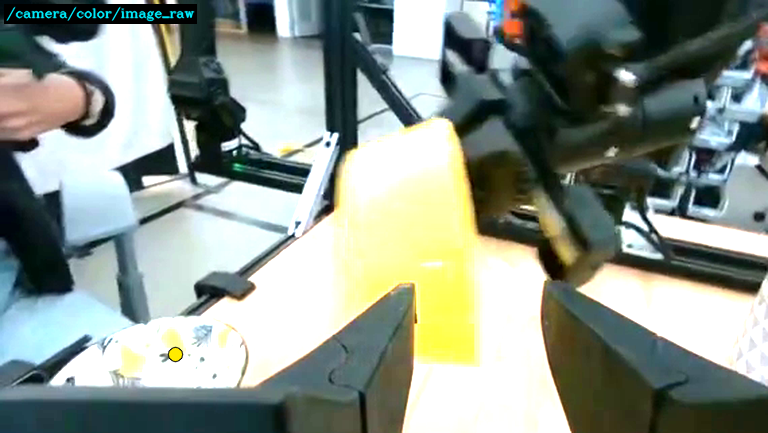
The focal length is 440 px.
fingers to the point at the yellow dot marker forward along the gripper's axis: 0.182 metres
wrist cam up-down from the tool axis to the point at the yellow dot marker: down by 0.156 metres
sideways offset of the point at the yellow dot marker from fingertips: left by 0.210 metres
